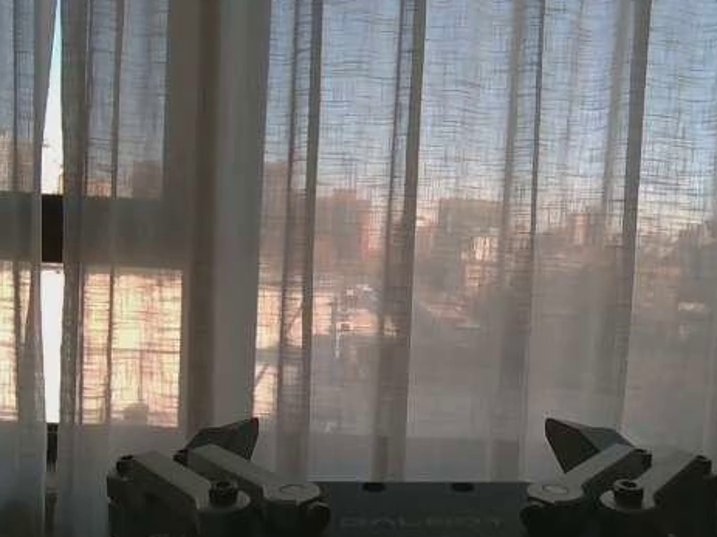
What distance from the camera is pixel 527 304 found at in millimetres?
823

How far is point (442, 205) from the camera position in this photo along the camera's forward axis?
82.7 cm

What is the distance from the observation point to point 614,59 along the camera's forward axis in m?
0.83

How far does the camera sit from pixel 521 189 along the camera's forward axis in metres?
0.82

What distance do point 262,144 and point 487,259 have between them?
341 mm

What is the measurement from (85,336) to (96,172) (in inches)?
8.92

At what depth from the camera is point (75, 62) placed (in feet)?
2.73

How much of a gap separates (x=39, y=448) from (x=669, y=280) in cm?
92.8

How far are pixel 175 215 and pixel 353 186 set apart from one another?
245mm

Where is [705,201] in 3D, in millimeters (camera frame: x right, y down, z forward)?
(484, -93, 831)

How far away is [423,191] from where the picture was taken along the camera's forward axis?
0.83 m

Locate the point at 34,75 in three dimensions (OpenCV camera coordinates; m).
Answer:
(-0.444, -0.266, 0.846)

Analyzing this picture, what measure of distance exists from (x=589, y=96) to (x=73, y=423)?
0.84 meters

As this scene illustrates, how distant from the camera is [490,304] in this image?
825 mm

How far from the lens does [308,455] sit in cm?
82.9

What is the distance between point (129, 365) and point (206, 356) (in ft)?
0.36

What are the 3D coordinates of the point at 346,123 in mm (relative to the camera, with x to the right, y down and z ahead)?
(-16, -197, 830)

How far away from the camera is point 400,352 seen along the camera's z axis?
0.82 metres
